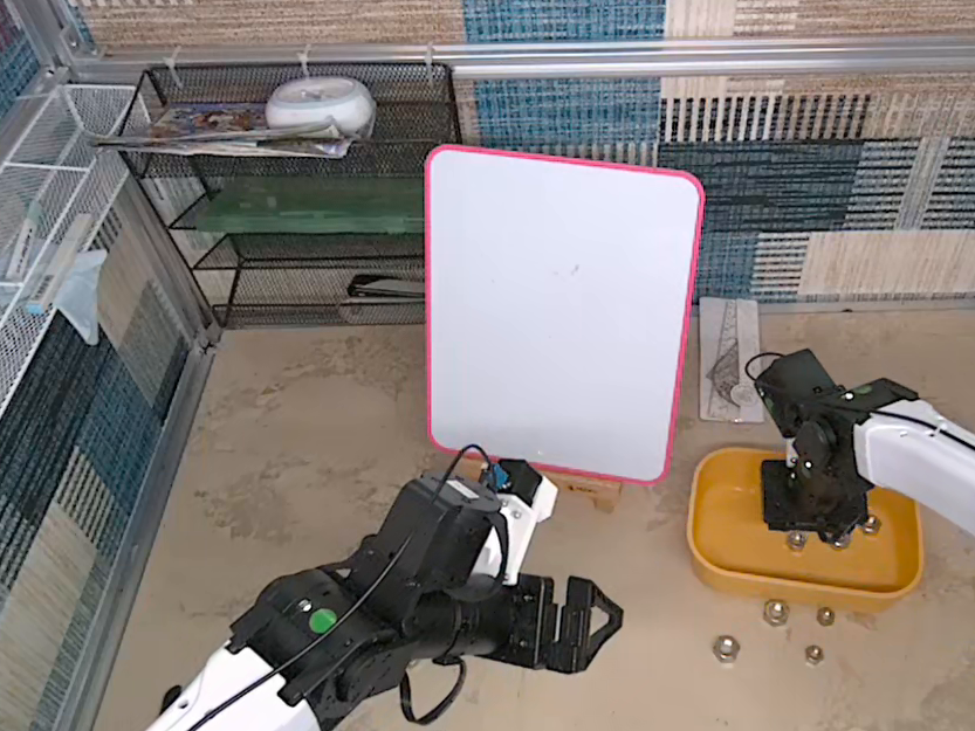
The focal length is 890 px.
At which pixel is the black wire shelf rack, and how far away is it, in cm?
(295, 190), 108.4 cm
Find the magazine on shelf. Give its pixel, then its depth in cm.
(215, 130), 93.3 cm
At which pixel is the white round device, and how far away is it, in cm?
(336, 104), 90.3 cm
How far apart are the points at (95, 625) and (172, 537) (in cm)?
12.6
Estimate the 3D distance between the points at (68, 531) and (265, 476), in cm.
21.0
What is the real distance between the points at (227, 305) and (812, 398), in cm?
75.3
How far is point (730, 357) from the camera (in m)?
1.171
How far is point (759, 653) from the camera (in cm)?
92.7
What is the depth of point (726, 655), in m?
0.915
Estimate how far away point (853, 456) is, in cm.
70.4
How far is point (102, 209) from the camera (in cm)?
85.7
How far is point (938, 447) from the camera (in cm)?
63.4
